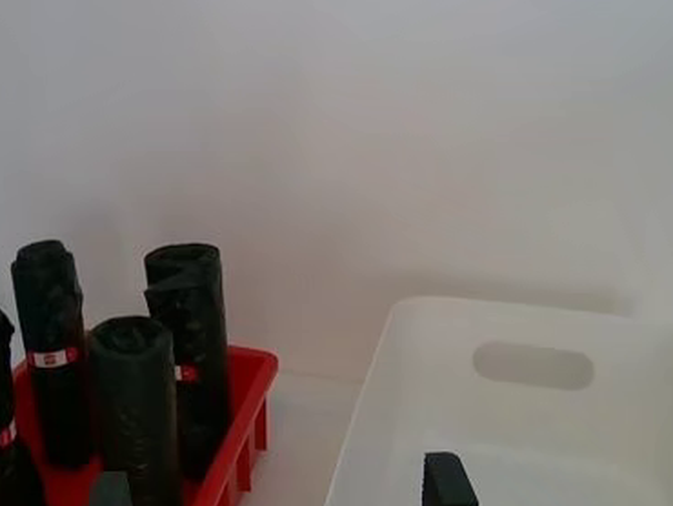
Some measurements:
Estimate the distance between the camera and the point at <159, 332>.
Roughly 34.8 cm.
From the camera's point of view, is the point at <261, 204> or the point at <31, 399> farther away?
The point at <261, 204>.
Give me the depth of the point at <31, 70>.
Roughly 57.0 cm.
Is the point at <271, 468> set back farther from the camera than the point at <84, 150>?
No.
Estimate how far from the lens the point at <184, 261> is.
Roughly 43.2 cm.
